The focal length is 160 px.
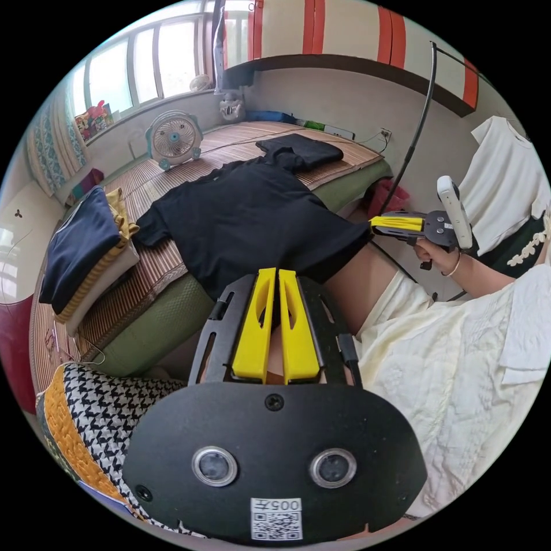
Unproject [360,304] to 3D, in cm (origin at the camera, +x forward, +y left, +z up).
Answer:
(29.0, -16.7, -5.6)

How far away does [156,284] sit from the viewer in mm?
338

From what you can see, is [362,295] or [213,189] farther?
[213,189]

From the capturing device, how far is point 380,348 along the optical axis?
7.92 inches

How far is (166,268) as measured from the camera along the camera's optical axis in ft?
1.170

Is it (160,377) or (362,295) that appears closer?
(362,295)

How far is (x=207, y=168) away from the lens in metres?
0.632

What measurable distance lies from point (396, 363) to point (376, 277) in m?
0.181

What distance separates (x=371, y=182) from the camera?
0.799 m

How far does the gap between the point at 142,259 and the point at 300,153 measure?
74.5 cm

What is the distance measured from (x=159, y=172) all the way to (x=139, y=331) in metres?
0.876

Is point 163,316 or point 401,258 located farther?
point 401,258

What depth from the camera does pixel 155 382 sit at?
0.344 m

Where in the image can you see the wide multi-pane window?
[142, 62]

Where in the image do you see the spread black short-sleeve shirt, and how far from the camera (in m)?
[252, 218], 0.427 m

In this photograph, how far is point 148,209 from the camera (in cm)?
46.6

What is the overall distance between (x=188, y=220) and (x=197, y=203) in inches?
3.44

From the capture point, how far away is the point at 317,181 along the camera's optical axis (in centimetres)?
56.5

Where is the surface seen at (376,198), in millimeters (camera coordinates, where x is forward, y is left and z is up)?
(1069, -807, 615)
